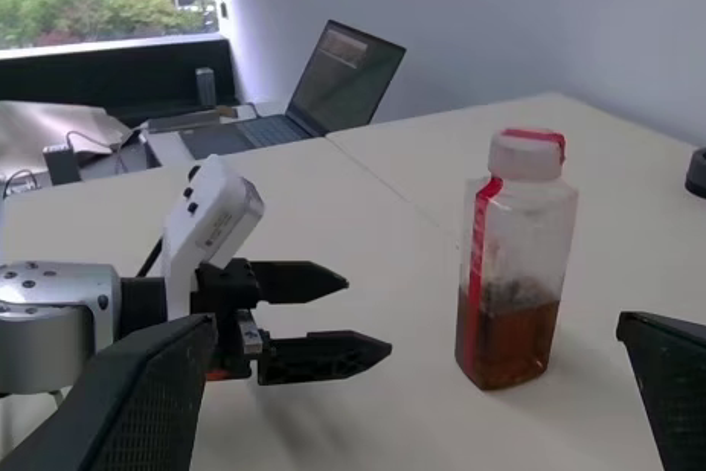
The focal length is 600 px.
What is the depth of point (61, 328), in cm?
26.6
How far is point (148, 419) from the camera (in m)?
0.072
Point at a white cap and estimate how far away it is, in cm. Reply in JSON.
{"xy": [529, 154], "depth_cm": 29.6}
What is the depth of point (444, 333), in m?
0.430
